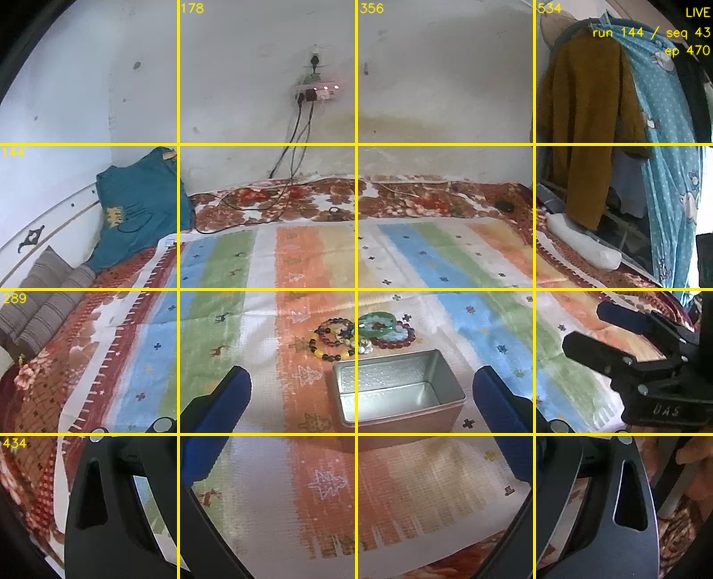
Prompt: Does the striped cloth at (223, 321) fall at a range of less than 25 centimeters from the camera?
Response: No.

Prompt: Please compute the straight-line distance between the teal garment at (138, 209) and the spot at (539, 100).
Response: 185.9 centimeters.

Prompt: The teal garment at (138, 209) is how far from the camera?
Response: 69.8 centimeters.

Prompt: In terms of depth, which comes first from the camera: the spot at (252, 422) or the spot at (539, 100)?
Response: The spot at (252, 422).

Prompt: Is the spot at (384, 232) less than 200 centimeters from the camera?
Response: Yes.

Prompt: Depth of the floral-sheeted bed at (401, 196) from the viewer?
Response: 103.3 centimeters.

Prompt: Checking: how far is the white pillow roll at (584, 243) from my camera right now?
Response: 81.3 centimeters.

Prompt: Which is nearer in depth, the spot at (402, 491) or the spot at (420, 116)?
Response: The spot at (402, 491).

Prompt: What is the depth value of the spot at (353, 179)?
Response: 107.2 centimeters.

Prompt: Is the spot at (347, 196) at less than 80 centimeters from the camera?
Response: No.

